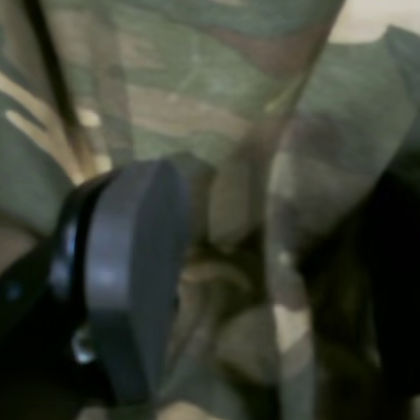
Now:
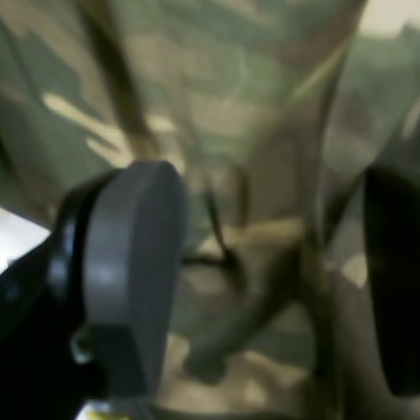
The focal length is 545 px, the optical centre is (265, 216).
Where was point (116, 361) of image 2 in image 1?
on the gripper
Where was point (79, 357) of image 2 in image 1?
on the gripper
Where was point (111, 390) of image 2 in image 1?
on the gripper
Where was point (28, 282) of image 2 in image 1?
on the gripper
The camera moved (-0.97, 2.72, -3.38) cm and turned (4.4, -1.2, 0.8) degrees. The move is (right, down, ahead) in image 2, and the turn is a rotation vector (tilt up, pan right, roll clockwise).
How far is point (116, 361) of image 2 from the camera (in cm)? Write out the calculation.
Match in image 1: it moves with the camera, so can't triangulate
Depth ~ 8.6 cm
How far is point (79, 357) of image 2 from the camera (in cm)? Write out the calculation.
Match in image 1: it moves with the camera, so can't triangulate
Depth ~ 8.7 cm
